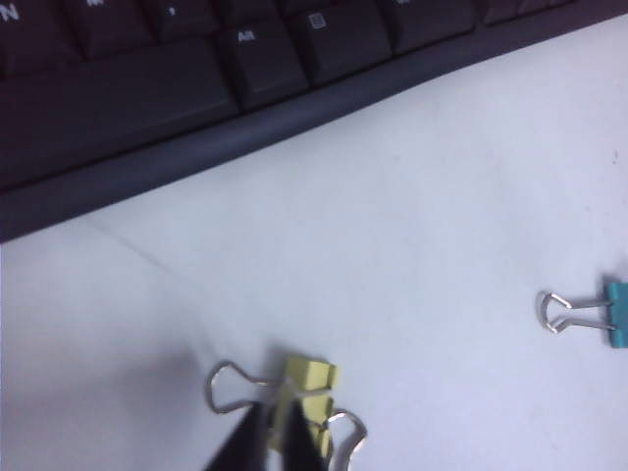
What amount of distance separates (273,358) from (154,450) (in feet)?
0.12

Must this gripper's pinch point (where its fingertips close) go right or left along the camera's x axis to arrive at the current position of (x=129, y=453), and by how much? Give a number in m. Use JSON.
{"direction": "left", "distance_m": 0.039}

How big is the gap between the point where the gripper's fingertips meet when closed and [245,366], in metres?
0.03

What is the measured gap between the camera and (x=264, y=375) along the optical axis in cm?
12.6

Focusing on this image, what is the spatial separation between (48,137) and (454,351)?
13.1cm

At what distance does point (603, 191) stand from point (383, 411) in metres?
0.13

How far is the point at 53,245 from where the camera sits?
4.51 inches

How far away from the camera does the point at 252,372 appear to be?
0.12 meters

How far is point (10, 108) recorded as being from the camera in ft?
0.32

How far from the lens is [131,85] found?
0.11 metres

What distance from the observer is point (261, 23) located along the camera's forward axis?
0.397 feet

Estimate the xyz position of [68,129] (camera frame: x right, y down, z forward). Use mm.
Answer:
(-58, -25, 102)

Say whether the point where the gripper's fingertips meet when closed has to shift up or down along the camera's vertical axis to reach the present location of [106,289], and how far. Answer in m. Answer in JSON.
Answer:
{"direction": "up", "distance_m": 0.024}

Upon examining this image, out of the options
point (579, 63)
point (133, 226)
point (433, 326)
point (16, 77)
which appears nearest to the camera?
point (16, 77)

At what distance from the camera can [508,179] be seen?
171 mm

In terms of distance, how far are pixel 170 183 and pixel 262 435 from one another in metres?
0.07

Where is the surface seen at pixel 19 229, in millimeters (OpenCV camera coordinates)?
(-70, -2, 104)

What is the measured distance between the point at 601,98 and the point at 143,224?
19.8 centimetres

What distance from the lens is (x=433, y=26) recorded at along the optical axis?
0.476 ft

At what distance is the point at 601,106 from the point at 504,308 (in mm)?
109

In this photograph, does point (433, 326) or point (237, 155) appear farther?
point (433, 326)

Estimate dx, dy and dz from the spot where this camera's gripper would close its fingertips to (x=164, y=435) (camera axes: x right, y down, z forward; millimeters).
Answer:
(-31, 13, 20)

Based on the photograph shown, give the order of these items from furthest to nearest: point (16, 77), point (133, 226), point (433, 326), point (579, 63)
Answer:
point (579, 63)
point (433, 326)
point (133, 226)
point (16, 77)

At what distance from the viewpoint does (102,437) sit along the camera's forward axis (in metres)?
0.11

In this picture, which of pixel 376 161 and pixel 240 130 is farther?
pixel 376 161

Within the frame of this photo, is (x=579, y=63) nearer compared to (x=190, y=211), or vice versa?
(x=190, y=211)

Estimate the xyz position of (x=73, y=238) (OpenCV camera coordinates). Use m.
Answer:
(-0.065, 0.001, 0.116)
